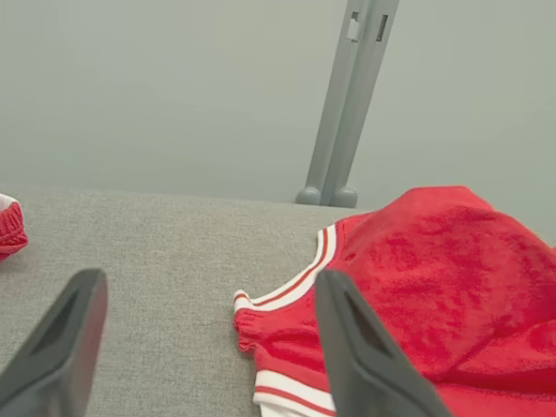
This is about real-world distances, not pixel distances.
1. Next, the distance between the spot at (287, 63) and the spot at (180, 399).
54.3 centimeters
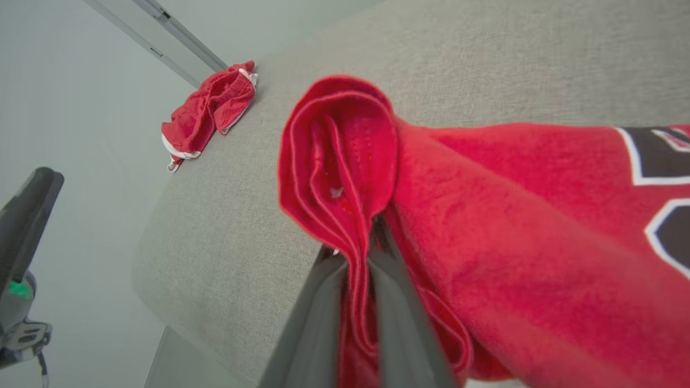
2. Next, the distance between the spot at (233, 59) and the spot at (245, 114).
64.0 centimeters
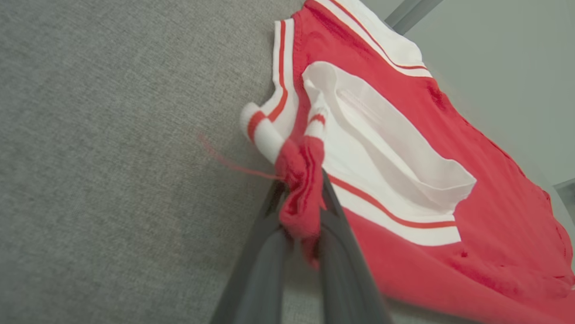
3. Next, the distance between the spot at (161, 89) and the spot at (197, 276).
8.5 centimeters
